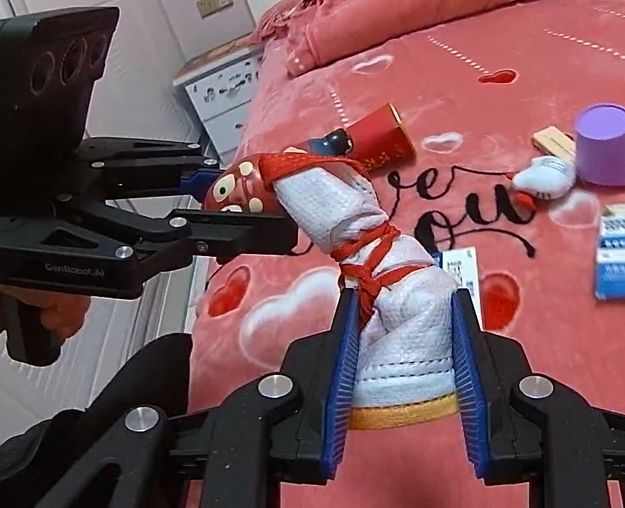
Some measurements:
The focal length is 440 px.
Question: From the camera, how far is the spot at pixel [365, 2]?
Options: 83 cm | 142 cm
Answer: 83 cm

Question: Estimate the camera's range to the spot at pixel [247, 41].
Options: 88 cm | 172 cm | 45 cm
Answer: 172 cm

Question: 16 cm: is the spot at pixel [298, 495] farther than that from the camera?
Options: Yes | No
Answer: Yes

